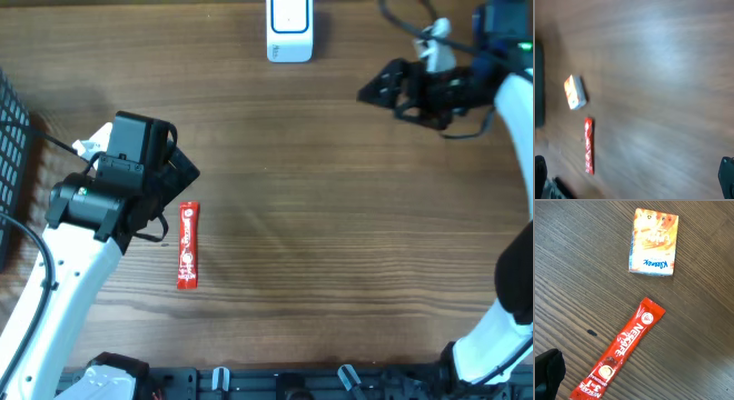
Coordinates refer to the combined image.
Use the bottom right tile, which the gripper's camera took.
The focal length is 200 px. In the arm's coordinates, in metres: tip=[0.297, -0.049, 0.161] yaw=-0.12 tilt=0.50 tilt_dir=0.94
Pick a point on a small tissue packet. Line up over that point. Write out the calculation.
Small tissue packet: pixel (653, 242)
Where the gripper would land: (628, 311)
Error right in the picture ≈ 0.027 m
Error up in the picture ≈ 0.085 m
Picture right, in the arm's axes = (cos(yaw), sin(yaw)) = (cos(-0.12), sin(-0.12)) = (0.993, -0.120)
Picture up, in the arm's axes = (-sin(yaw), cos(yaw)) = (0.120, 0.993)
Move = error right · picture right + error up · picture up = 0.027 · (0.993, -0.120) + 0.085 · (0.120, 0.993) = (0.037, 0.081) m
New position = tip + move = (0.297, -0.049) + (0.037, 0.081) = (0.334, 0.032) m
Length of the move = √(0.037² + 0.081²) = 0.089 m
Lined up already (within 0.02 m)? 0.089 ≥ 0.02, so no
